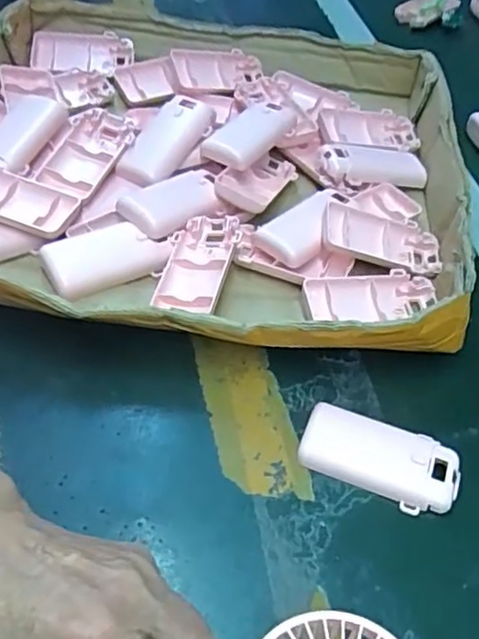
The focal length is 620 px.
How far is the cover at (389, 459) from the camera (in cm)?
37.4
